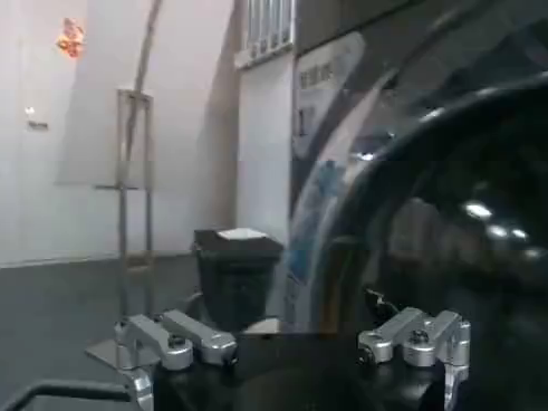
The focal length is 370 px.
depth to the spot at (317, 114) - 45.1 centimetres
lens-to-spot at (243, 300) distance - 184.1 centimetres
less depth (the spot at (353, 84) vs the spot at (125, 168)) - the spot at (353, 84)
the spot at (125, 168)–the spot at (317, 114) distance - 125.2 centimetres
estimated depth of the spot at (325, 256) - 41.1 centimetres
